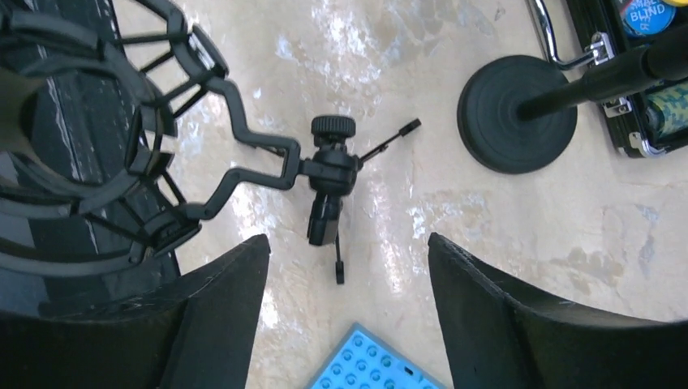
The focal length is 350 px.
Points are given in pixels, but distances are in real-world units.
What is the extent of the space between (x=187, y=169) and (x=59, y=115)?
11.9 cm

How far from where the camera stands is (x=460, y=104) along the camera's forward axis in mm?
325

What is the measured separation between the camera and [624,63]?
19.4cm

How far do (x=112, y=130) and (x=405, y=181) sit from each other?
0.270 meters

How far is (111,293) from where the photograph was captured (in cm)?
31.5

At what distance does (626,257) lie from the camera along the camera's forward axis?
34.4 cm

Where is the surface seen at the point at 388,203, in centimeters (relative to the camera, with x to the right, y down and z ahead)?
(3.5, 0.4, 33.2)

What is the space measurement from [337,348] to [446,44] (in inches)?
11.89

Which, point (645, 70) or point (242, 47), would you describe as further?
point (242, 47)

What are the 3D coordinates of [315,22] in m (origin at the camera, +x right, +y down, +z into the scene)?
(-0.033, -0.163, 0.323)

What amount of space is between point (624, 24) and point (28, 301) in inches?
23.38

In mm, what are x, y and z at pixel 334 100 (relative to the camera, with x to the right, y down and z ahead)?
(-15, -92, 326)

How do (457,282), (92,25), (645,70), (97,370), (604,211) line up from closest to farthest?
1. (97,370)
2. (457,282)
3. (645,70)
4. (92,25)
5. (604,211)

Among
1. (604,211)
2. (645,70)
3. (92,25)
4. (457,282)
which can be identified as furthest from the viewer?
(604,211)

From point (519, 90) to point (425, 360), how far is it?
0.877 ft

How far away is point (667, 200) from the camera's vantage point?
13.53 inches

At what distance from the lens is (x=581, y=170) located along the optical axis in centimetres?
33.9

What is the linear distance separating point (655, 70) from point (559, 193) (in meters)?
0.178

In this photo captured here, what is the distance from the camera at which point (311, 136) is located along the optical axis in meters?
0.326

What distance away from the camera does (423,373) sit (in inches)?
12.89

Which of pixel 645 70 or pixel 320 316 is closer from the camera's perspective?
pixel 645 70

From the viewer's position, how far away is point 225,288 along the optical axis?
0.105 meters

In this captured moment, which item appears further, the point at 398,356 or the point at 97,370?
the point at 398,356
